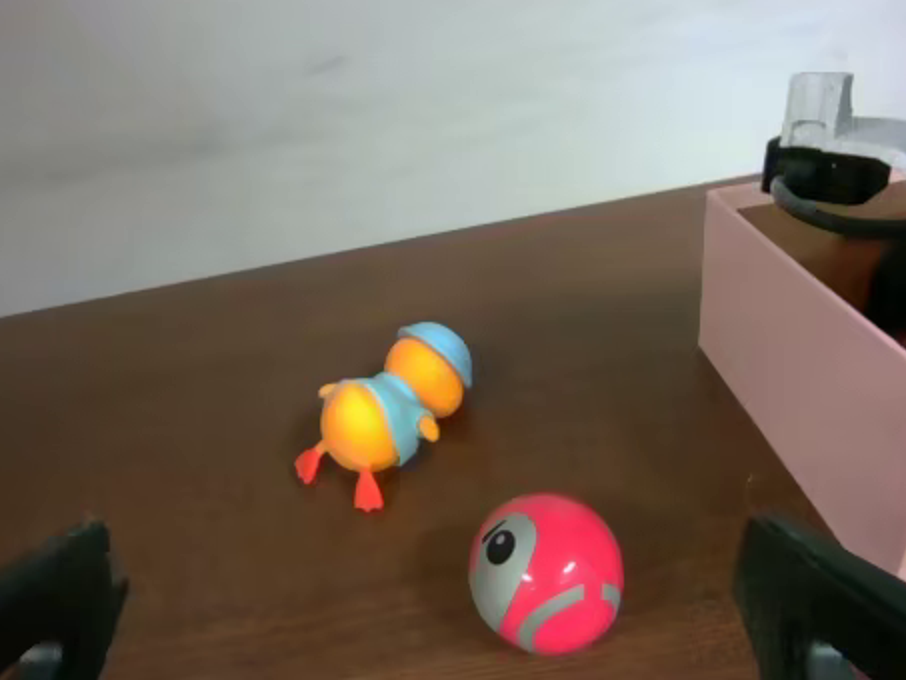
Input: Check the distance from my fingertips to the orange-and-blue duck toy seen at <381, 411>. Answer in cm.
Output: 24.2 cm
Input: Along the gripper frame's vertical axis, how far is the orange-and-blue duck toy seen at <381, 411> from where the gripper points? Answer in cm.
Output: 11.7 cm down
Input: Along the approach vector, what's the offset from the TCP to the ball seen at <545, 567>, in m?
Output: 0.094 m
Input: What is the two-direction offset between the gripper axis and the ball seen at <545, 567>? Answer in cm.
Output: 3.9 cm right, then 10.3 cm down
